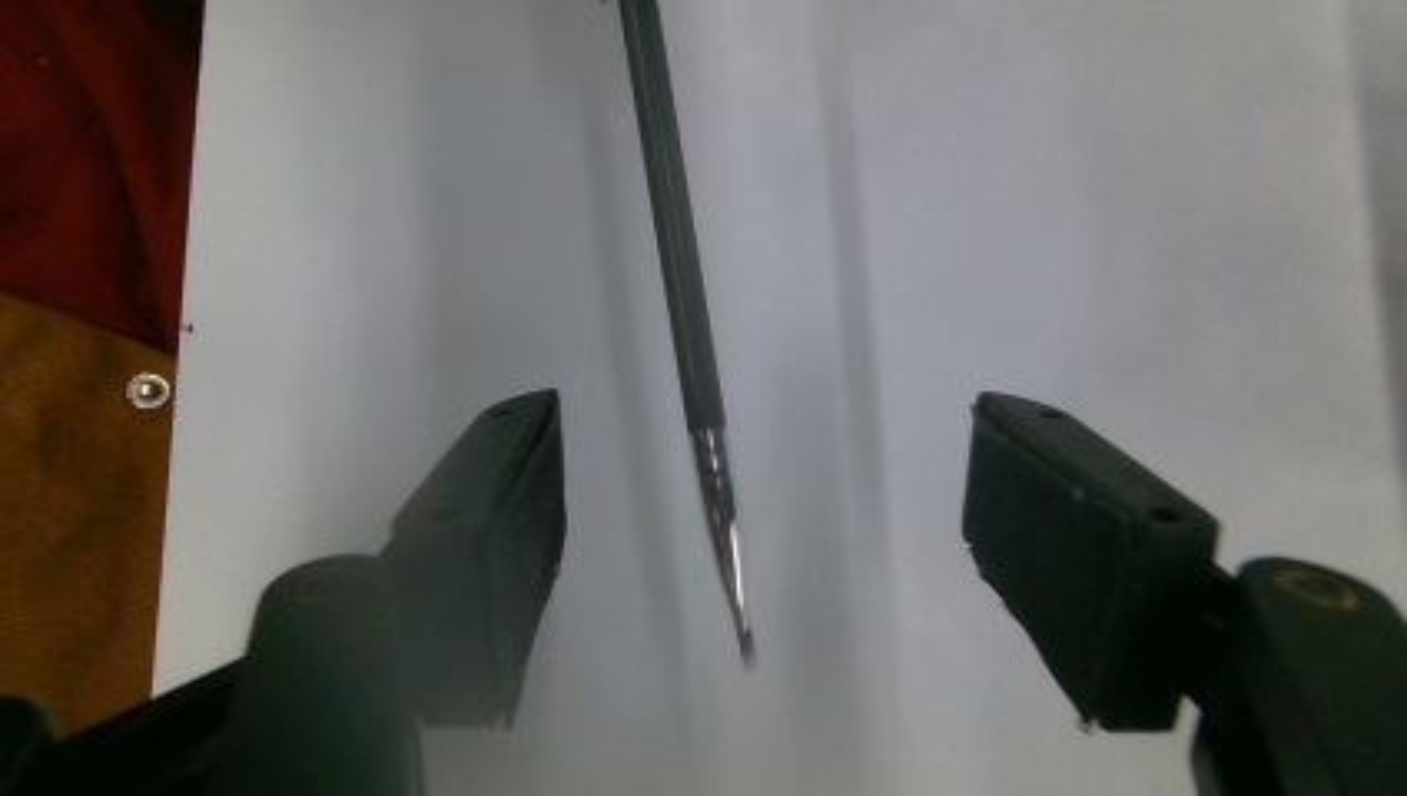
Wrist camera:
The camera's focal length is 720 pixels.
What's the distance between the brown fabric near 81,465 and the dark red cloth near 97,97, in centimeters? 11.3 centimetres.
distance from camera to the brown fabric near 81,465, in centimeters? 20.2 centimetres.
